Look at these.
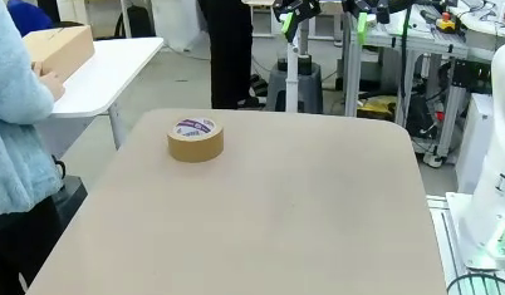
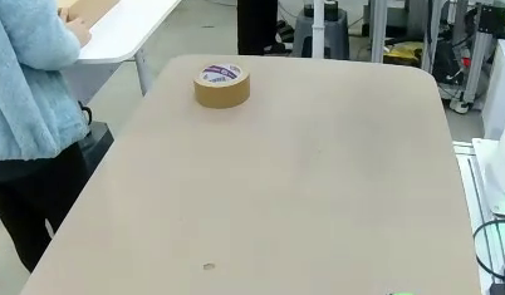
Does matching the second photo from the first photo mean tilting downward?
Yes.
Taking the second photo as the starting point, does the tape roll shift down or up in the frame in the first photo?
Down.
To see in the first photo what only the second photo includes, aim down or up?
Down.
